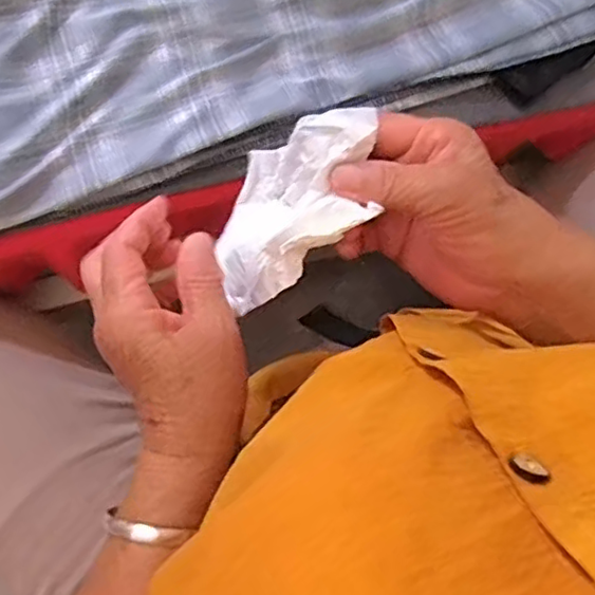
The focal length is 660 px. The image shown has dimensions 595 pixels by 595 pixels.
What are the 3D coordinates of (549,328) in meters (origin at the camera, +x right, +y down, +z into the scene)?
(0.124, 0.013, 0.347)

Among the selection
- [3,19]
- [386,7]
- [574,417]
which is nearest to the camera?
[574,417]

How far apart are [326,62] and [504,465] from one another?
1.073 ft

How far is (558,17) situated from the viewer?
1.578ft

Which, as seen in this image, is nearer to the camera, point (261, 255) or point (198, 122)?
point (261, 255)

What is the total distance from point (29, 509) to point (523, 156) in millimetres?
434

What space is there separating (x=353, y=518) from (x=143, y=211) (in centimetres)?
19.2

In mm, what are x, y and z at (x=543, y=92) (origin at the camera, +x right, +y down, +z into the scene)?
(179, -154, 489)

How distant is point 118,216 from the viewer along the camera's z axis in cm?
44.6

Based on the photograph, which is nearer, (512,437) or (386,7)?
(512,437)

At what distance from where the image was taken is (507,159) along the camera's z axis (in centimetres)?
50.6

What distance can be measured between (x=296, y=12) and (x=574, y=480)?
37.0 centimetres

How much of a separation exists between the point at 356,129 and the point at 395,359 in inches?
4.44

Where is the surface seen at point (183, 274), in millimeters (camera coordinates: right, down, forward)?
(-58, -13, 325)

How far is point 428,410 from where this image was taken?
10.73 inches

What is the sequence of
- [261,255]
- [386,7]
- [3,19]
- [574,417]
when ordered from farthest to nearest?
[386,7] > [3,19] > [261,255] > [574,417]

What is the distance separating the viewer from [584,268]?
33.3cm

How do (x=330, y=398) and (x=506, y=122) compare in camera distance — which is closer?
(x=330, y=398)

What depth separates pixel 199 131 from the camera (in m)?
0.45

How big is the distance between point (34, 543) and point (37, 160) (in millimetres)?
255

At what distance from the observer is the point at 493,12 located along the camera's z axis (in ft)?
1.59

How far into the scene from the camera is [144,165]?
437mm

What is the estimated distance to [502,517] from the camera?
22.6 cm
